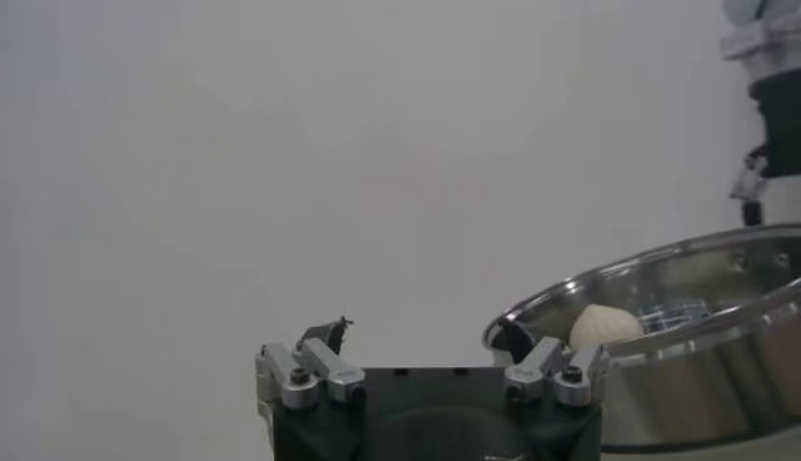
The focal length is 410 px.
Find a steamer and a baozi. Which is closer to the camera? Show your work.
Steamer: pixel (676, 351), depth ~ 24.2 cm
Baozi: pixel (606, 327), depth ~ 41.6 cm
Comparison: 24.2 < 41.6
Closer: steamer
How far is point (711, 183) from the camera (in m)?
0.820
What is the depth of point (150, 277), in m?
0.608
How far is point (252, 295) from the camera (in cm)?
63.3
